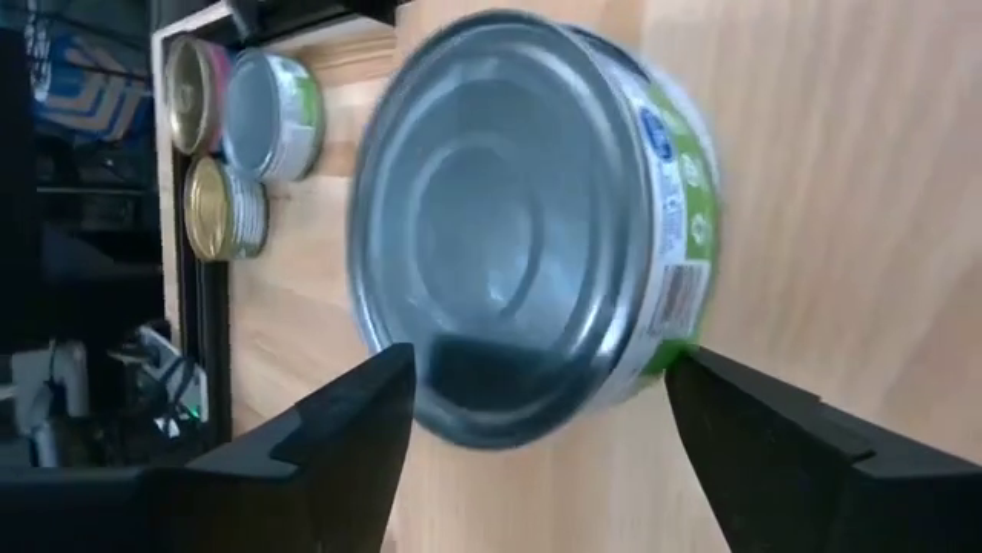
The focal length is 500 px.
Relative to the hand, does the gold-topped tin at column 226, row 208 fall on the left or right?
left
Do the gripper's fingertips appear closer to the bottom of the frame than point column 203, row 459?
no
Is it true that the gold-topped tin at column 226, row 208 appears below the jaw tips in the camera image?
no
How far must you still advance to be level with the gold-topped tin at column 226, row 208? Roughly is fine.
around 28 centimetres
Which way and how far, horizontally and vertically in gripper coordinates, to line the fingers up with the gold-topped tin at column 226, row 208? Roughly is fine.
left 22 centimetres, down 3 centimetres
